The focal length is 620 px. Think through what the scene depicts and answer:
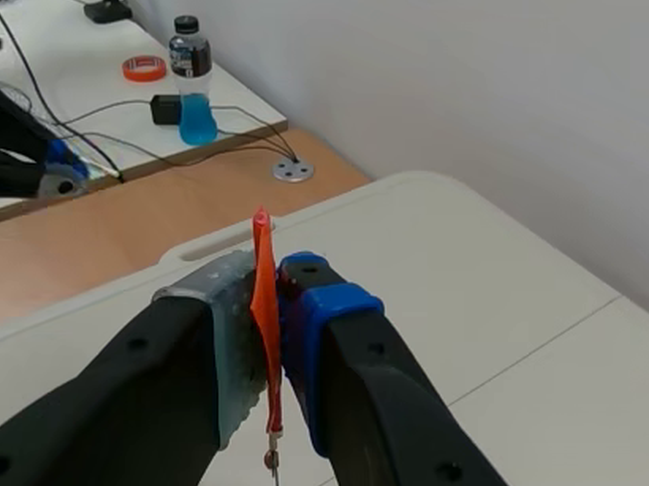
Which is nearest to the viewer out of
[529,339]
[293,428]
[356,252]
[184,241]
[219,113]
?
[293,428]

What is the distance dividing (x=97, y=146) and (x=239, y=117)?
26.7 cm

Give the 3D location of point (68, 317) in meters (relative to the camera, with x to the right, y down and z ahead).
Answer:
(-0.219, 0.064, 0.531)

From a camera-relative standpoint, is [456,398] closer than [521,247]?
Yes

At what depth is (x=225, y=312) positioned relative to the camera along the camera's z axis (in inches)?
4.24

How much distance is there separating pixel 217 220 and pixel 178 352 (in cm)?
90.6

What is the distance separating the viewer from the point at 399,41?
89.5cm

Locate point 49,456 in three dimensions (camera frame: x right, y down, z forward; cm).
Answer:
(-3.0, 2.3, 6.6)

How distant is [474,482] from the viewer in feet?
0.209

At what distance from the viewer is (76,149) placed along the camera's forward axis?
3.617 feet

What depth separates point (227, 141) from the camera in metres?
1.145

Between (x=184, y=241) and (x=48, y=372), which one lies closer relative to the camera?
(x=48, y=372)

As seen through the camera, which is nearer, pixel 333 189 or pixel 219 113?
pixel 333 189

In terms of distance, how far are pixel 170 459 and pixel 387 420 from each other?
0.120 ft

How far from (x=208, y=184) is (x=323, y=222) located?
0.461 m

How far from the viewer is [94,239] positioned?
0.936 metres

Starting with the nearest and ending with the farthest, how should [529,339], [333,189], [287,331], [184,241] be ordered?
[287,331] < [529,339] < [184,241] < [333,189]

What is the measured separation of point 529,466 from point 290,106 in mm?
911

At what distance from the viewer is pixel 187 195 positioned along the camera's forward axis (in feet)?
3.376

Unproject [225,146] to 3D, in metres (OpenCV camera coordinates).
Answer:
(-0.181, -0.176, 1.144)

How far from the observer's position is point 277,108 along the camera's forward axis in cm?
125.5

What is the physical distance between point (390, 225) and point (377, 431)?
578 mm

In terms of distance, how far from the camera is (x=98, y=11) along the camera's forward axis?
5.045 feet
